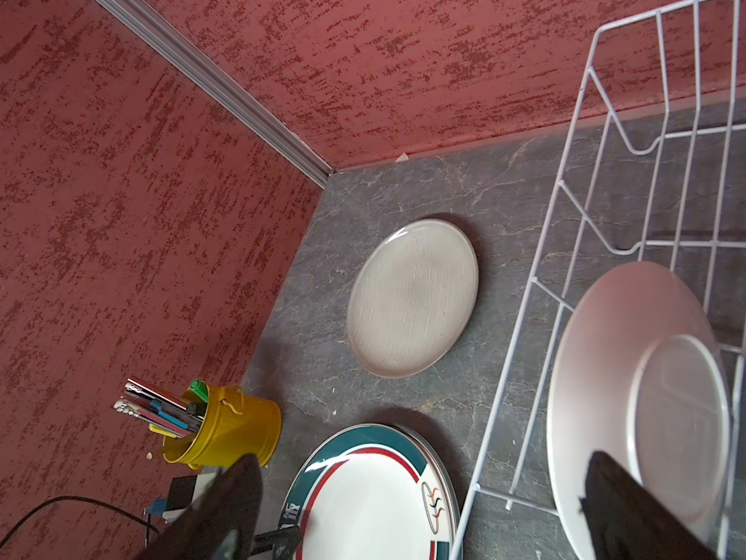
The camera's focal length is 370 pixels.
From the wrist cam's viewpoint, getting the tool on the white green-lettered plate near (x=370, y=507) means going down.
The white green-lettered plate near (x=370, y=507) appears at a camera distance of 400 mm.
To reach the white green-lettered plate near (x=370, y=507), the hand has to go left.
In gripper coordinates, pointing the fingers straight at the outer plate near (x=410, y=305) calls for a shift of 13 mm to the left and 171 mm down.
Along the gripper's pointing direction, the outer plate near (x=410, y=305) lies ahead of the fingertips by 353 mm.
